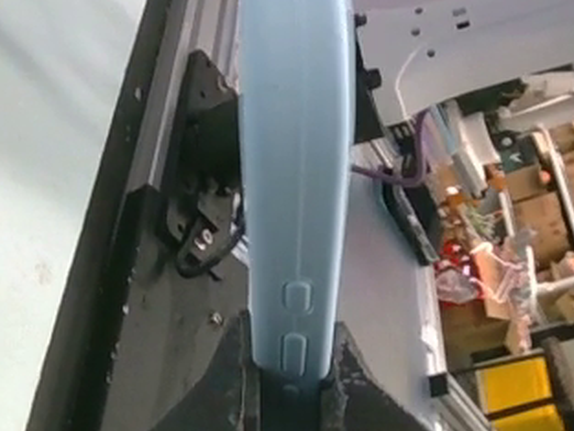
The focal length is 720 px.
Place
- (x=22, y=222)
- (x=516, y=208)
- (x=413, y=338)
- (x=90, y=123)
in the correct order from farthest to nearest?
(x=516, y=208), (x=413, y=338), (x=90, y=123), (x=22, y=222)

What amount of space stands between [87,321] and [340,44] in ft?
1.09

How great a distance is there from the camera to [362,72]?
0.45m

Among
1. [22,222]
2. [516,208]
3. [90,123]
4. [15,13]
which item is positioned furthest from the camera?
[516,208]

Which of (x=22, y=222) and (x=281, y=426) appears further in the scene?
(x=22, y=222)

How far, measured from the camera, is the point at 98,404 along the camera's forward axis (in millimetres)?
371

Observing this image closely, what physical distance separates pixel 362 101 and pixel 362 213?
0.41m

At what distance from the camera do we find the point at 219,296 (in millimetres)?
502

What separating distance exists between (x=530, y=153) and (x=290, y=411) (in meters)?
3.95

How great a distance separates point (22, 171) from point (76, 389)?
118 millimetres

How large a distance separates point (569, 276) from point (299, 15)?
4.26 metres

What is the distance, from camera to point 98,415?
1.209ft

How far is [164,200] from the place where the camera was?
47.4cm

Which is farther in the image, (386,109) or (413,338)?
(413,338)

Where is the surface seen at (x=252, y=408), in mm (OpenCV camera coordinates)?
(-4, 25, 93)

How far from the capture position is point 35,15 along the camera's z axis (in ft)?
1.44

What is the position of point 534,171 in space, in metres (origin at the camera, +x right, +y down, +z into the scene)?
(1.330, -0.236, 3.818)

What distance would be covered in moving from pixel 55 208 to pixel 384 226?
1.906 feet

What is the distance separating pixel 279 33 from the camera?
0.08m

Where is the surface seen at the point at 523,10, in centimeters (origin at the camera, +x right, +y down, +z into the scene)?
(14.4, -12.5, 43.4)

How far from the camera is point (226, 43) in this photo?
0.67 m

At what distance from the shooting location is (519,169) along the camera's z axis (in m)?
3.83

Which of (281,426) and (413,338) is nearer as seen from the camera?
(281,426)
